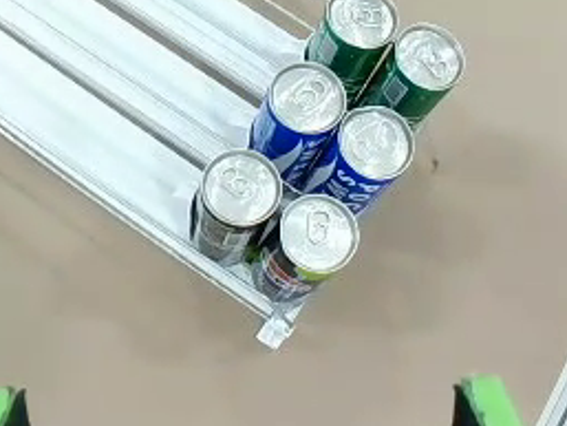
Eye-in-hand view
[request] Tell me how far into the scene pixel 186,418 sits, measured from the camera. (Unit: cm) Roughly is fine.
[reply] 58 centimeters.
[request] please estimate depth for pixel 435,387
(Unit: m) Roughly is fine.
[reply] 0.62 meters.
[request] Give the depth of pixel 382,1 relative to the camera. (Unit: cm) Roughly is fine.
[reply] 54 centimeters.
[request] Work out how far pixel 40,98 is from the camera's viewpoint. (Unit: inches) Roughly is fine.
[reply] 24 inches.
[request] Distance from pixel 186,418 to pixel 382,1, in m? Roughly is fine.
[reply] 0.33 meters.
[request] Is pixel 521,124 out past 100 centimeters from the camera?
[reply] No.
